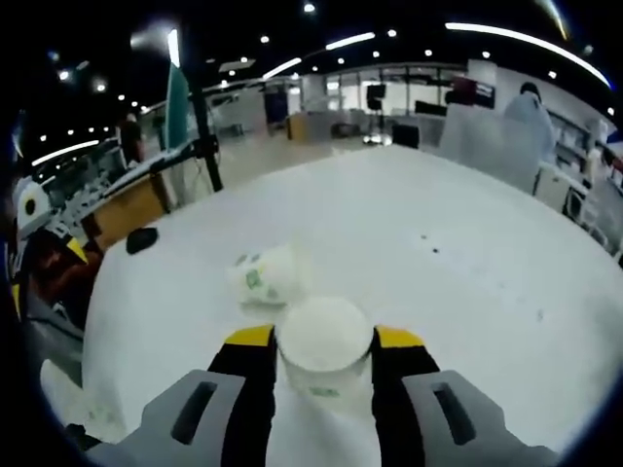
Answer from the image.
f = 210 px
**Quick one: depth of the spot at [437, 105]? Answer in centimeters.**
Its depth is about 334.2 cm.

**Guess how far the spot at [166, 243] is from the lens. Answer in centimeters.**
33.2 cm.

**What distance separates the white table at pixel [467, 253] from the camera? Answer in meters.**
About 0.259 m.

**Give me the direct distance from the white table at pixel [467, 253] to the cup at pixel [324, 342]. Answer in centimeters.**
Approximately 27.9 cm.

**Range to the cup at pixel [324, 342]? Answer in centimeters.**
About 9.2 cm from the camera.

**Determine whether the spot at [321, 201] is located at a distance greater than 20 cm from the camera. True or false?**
True

